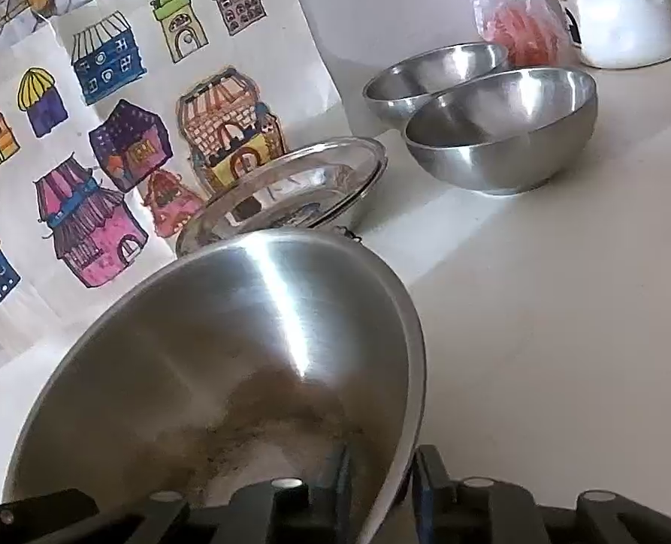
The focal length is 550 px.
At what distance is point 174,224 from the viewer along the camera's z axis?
1.574 ft

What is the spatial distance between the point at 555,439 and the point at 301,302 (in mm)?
106

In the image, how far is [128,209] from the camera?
0.461 meters

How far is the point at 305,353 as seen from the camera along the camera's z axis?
19.8 cm

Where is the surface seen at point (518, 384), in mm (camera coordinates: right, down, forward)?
(75, 46, 216)

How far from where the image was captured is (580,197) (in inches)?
11.94

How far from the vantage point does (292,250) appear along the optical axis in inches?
7.58

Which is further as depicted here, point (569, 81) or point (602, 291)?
point (569, 81)

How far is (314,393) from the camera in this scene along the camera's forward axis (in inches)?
7.73

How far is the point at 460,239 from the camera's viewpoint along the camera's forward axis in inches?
12.55

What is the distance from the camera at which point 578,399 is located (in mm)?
196

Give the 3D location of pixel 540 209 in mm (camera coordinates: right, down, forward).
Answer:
(120, -38, 311)

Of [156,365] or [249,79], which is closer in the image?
[156,365]

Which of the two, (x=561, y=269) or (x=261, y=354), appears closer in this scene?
(x=261, y=354)

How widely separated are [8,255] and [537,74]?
0.452 meters

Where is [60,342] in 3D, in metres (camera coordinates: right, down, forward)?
(-0.240, 0.056, 0.439)

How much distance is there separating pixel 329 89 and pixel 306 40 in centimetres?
5.0

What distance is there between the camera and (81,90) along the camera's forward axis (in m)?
0.406

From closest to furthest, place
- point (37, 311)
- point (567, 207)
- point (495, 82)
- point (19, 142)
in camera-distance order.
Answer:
1. point (567, 207)
2. point (495, 82)
3. point (19, 142)
4. point (37, 311)

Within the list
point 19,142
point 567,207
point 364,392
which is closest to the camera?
point 364,392

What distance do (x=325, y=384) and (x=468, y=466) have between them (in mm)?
62

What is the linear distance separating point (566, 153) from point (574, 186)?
0.091 feet

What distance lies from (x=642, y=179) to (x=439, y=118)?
5.70 inches
